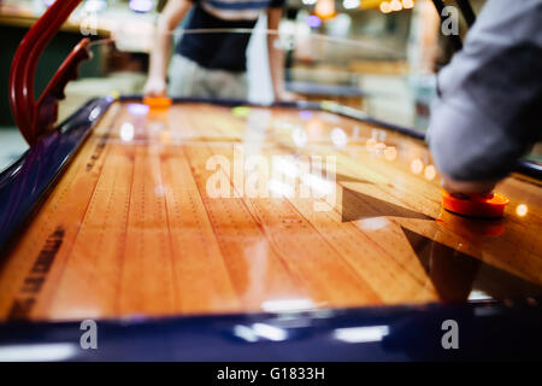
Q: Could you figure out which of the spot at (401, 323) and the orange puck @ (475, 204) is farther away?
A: the orange puck @ (475, 204)
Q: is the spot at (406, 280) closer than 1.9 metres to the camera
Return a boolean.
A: true
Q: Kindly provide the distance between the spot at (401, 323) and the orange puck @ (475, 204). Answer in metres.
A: 0.275 metres
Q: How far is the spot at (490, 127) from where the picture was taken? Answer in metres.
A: 0.834 metres
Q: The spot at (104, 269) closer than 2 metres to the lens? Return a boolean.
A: true
